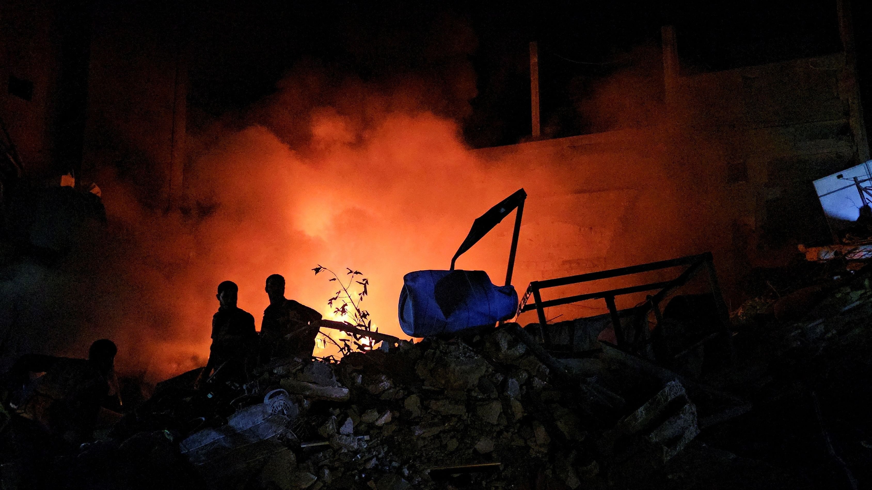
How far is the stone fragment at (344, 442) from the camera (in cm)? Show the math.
Edge pixels: (329, 442), (361, 443)
Actual span ≈ 22.4 cm
Span in pixels = sqrt((361 - 329)^2 + (443 - 442)^2) = 32 px
Focal length ≈ 490 px
Depth = focal length * actual span / span in pixels = 490 * 22.4 / 32 = 343.0 cm
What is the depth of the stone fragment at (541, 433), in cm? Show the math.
Edge pixels: (536, 421), (543, 446)
Actual span ≈ 18.6 cm
Span in pixels = sqrt((543 - 536)^2 + (446 - 421)^2) = 26 px
Depth = focal length * actual span / span in pixels = 490 * 18.6 / 26 = 350.5 cm
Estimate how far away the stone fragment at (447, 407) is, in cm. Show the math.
Edge pixels: (428, 406), (465, 406)
Actual span ≈ 27.3 cm
Span in pixels = 465 - 428 = 37 px
Depth = focal length * actual span / span in pixels = 490 * 27.3 / 37 = 361.5 cm
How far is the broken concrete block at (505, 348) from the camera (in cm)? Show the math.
Edge pixels: (486, 335), (517, 360)
Actual span ≈ 34.1 cm
Span in pixels = sqrt((517 - 486)^2 + (360 - 335)^2) = 40 px
Depth = focal length * actual span / span in pixels = 490 * 34.1 / 40 = 417.7 cm
